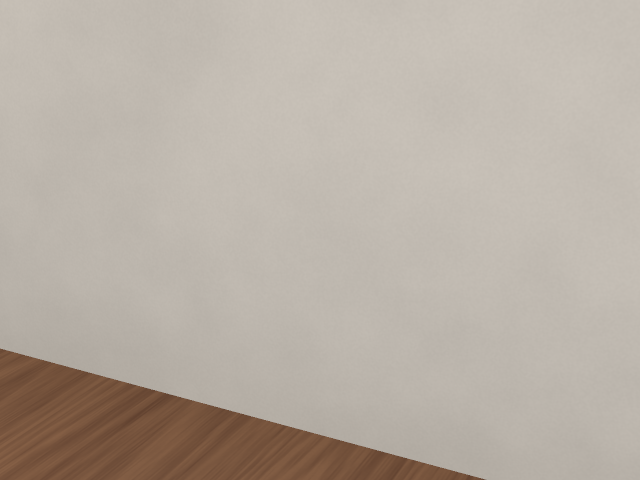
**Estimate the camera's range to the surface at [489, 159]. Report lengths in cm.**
19.3

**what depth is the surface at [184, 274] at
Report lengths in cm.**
24.4

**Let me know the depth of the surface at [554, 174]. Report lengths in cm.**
18.8

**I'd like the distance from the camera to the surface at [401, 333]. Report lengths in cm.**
22.0

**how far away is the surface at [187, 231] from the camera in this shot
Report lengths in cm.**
23.8

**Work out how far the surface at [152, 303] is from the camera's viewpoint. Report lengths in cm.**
25.4

